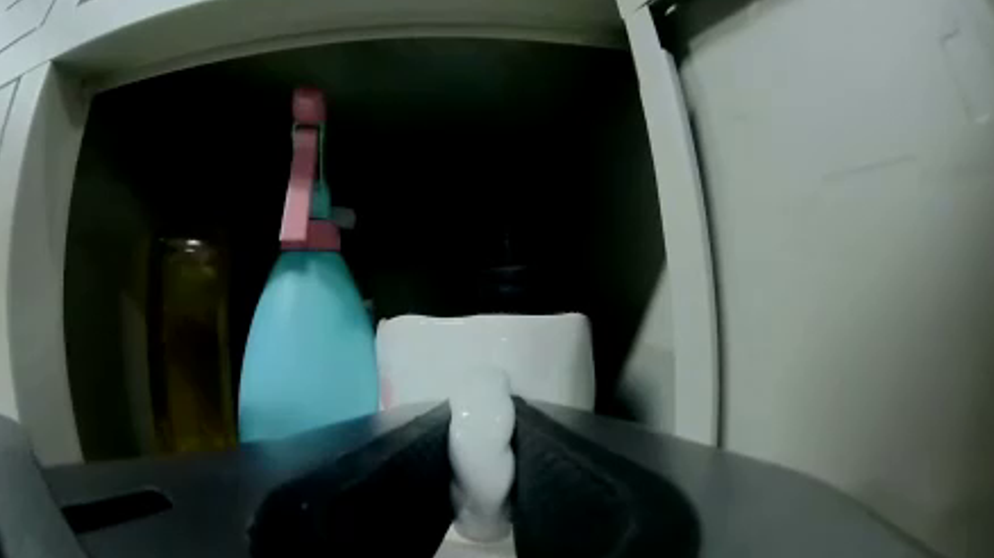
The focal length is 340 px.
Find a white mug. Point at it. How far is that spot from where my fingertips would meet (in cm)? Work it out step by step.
Where the fingertips would meet: at (463, 390), depth: about 10.7 cm
White mug: at (543, 352), depth: about 12.2 cm
Ahead = object depth - fingertip depth = 12.2 - 10.7 = 1.5 cm
Right of the fingertips: about 2.9 cm
Down from the fingertips: about -0.7 cm
Distance = sqrt(ahead^2 + right^2 + down^2) = sqrt(1.5^2 + 2.9^2 + (-0.7)^2) = 3.3 cm
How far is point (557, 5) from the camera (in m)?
0.109
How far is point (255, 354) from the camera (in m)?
0.132
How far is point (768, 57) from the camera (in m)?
0.071
